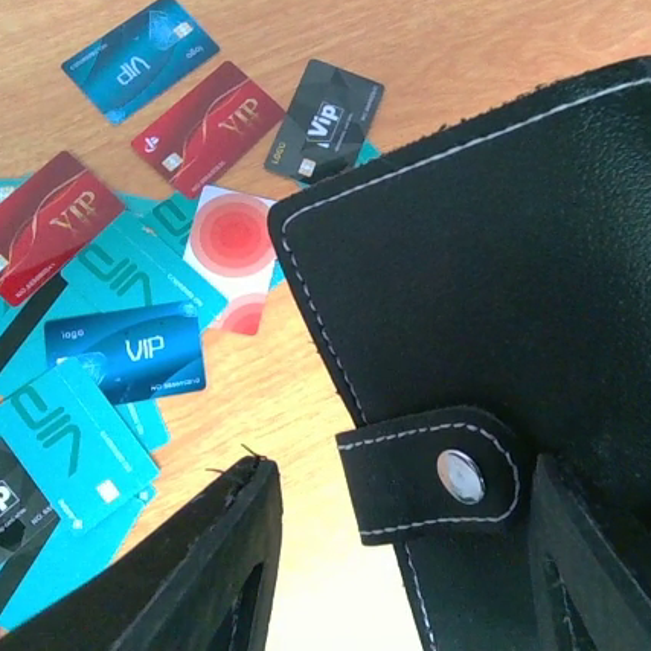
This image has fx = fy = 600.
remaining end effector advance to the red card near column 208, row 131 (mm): 308
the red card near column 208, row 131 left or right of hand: left
